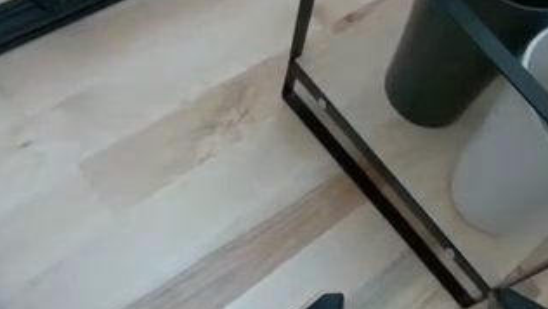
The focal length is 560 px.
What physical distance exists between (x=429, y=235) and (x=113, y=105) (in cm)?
22.9

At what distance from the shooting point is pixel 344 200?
39.2 centimetres

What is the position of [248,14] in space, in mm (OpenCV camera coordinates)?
(-17, -105, 450)

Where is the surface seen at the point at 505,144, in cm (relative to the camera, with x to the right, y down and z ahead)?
(11.6, -0.5, 26.9)

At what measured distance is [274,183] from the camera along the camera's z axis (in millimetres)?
392

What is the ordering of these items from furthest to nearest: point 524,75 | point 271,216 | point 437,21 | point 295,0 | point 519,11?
point 295,0 → point 271,216 → point 437,21 → point 519,11 → point 524,75

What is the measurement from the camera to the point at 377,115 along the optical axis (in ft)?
1.222

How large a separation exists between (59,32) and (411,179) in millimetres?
262

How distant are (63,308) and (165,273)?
0.060m

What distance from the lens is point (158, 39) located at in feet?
1.413

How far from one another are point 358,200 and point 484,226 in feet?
0.307

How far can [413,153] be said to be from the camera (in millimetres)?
363

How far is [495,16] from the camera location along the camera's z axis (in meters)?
0.258

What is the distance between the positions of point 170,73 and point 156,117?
3.6 centimetres

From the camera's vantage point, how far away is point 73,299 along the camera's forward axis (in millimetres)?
344

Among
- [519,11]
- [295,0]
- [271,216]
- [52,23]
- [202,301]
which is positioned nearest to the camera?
[519,11]

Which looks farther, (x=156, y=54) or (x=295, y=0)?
(x=295, y=0)

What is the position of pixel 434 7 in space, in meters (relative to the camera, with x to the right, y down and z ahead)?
(0.081, -0.074, 0.284)

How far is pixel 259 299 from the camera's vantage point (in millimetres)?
355

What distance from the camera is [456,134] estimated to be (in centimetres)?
37.1

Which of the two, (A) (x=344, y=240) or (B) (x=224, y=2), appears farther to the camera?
(B) (x=224, y=2)

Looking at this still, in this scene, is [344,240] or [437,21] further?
[344,240]

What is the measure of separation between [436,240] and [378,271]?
4.5 centimetres
